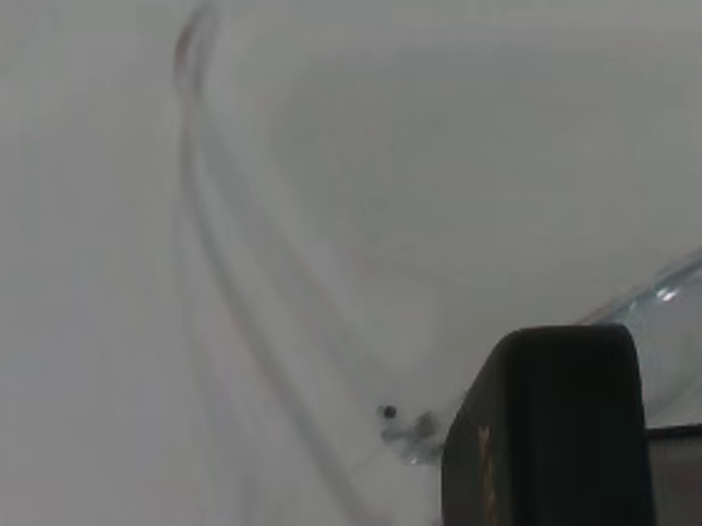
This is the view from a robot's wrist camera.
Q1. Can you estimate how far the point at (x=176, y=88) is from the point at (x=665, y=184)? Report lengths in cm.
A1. about 11.6 cm

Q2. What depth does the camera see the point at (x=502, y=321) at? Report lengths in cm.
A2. about 30.8 cm

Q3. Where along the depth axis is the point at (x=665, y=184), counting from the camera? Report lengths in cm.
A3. about 30.9 cm

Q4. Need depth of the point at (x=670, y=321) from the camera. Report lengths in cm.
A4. about 29.6 cm

